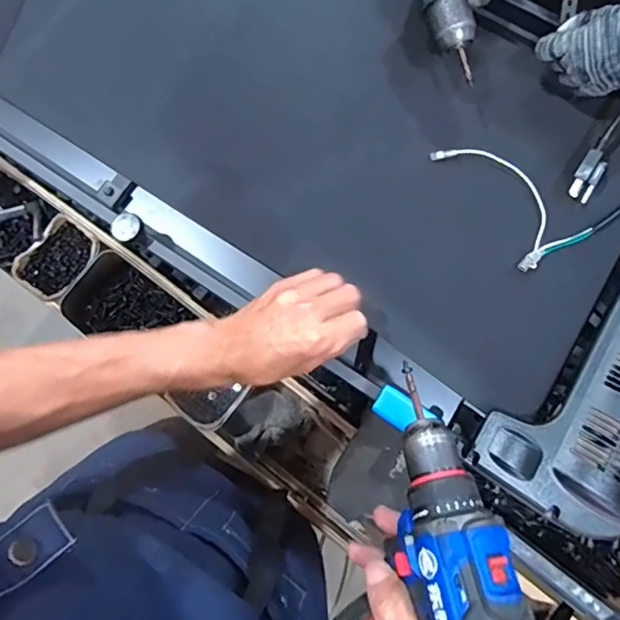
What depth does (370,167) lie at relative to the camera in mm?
556

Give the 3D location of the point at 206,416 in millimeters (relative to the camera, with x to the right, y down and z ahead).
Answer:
(-150, 145, 779)

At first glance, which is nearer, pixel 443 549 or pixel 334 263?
pixel 443 549

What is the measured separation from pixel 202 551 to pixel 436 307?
31.6 centimetres

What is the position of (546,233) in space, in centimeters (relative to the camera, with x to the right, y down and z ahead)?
(24.8, -8.4, 52.3)

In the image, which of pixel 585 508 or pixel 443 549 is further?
pixel 585 508

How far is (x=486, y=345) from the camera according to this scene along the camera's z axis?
1.752 ft

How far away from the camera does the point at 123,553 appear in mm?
368

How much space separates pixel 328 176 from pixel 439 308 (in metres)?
0.19

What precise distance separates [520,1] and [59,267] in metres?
0.77

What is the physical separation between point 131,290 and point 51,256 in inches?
5.87

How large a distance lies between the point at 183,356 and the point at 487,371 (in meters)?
0.30

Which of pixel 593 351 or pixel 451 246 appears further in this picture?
pixel 451 246

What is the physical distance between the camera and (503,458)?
49.5cm

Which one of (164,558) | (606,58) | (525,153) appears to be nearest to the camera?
(164,558)

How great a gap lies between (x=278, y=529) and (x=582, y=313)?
1.238 ft

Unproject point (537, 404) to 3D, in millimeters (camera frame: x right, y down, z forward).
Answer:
(224, 87, 517)

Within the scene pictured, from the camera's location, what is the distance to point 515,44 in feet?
1.83

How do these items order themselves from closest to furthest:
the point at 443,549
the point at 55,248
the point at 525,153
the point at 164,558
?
the point at 443,549
the point at 164,558
the point at 525,153
the point at 55,248

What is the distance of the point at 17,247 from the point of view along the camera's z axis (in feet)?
2.77

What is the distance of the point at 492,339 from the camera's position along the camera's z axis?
532 mm

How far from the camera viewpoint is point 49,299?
799 mm

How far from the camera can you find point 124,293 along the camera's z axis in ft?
2.73
